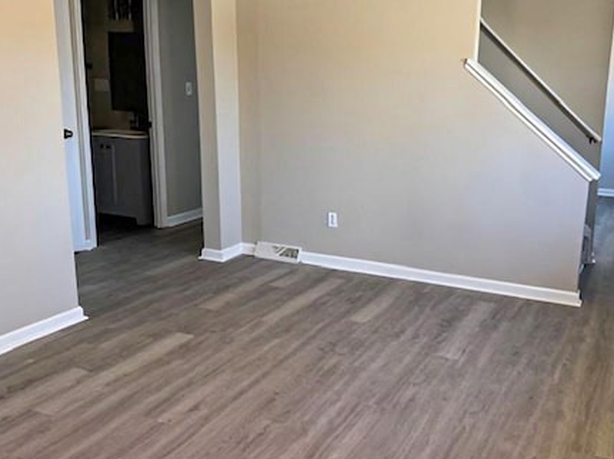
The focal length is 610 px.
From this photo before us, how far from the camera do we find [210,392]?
2.82 m

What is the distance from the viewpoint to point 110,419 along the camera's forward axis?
104 inches

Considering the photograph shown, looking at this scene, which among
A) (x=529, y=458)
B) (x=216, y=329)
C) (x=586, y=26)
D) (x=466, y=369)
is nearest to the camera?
(x=529, y=458)

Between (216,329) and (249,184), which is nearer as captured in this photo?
(216,329)

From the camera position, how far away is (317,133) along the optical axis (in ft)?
14.5

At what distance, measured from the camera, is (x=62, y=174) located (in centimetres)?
342

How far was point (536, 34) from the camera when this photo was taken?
447 centimetres

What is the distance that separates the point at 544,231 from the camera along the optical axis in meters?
3.80

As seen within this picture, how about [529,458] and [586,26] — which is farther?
[586,26]

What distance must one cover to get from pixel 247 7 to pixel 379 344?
266 cm

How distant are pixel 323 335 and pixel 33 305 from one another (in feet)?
5.02

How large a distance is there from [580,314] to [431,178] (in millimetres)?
1273

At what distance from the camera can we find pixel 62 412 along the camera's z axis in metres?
2.70

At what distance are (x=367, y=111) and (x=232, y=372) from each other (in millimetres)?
2059

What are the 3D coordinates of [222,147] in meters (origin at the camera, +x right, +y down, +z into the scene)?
(-0.62, -0.61, 4.63)

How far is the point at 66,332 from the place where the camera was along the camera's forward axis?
349cm

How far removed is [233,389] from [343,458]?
713 mm

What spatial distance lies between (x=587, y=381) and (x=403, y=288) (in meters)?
1.50

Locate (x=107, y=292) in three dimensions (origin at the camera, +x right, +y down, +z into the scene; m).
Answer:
(-1.27, 0.40, 4.10)

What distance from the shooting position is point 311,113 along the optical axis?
4.42m

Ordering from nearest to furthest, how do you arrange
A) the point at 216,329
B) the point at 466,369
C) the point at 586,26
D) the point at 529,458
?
the point at 529,458 → the point at 466,369 → the point at 216,329 → the point at 586,26

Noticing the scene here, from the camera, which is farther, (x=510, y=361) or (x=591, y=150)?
(x=591, y=150)

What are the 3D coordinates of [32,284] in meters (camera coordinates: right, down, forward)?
(-1.42, 0.28, 3.37)
